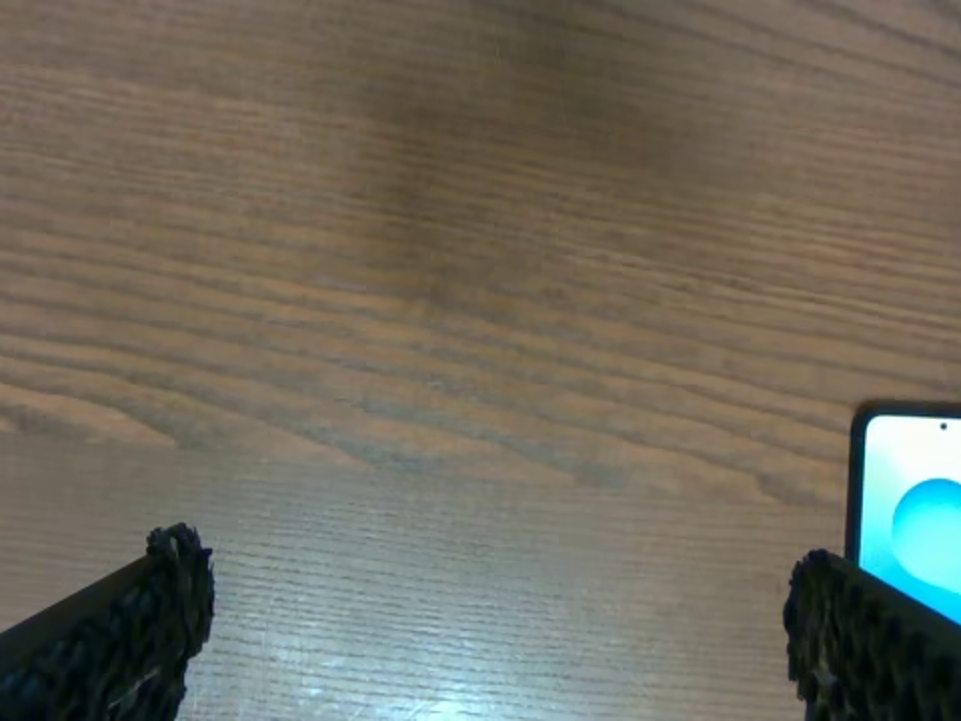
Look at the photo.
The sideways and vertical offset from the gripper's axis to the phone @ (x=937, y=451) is 19.0 cm to the right and 8.5 cm down.
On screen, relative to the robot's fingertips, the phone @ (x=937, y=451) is higher.
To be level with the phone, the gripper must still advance 16.3 cm.
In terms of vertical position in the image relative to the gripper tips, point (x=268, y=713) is further down.
